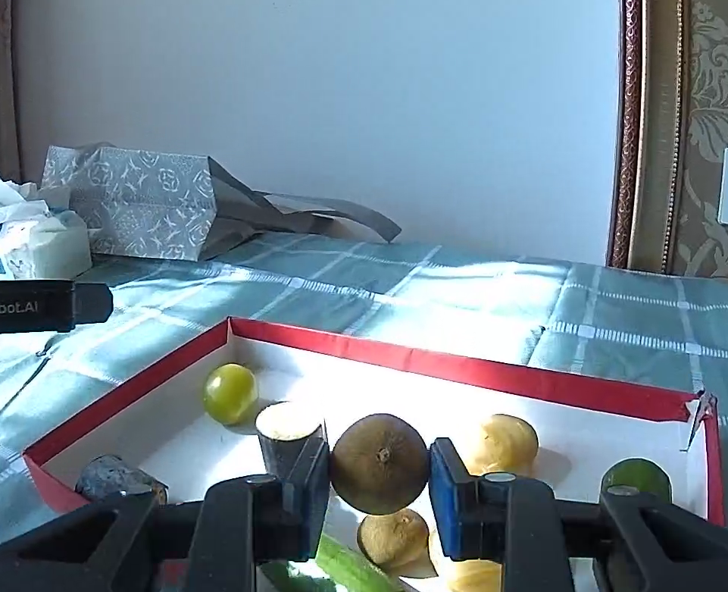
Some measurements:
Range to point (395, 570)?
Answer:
Around 21.4 cm.
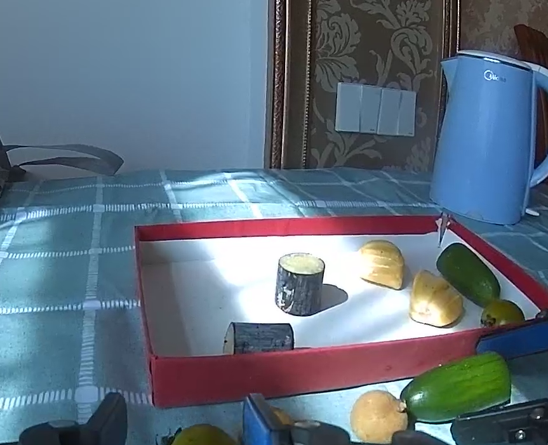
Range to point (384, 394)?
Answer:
Around 22.4 cm.
